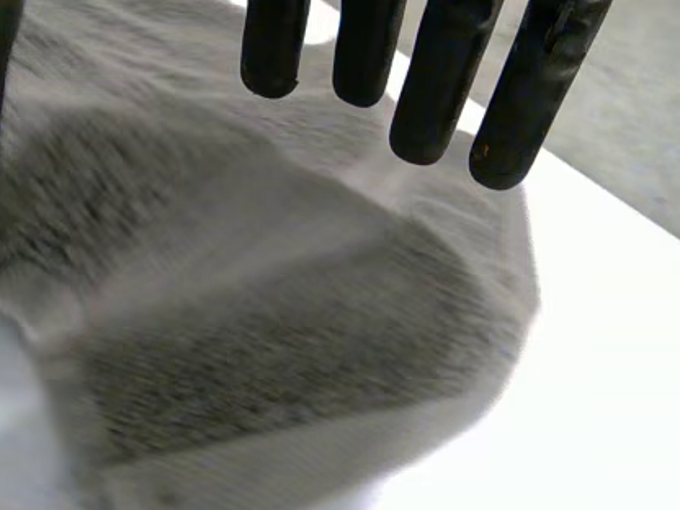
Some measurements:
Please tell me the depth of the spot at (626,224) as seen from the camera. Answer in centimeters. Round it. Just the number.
57
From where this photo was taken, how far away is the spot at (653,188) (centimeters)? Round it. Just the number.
60
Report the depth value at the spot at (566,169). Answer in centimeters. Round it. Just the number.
60
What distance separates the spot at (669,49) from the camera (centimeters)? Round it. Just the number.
57
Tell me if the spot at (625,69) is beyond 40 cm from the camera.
yes
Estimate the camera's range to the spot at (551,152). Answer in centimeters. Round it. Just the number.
62
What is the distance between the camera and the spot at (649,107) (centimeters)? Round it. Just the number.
58
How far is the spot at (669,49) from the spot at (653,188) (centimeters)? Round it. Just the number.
12
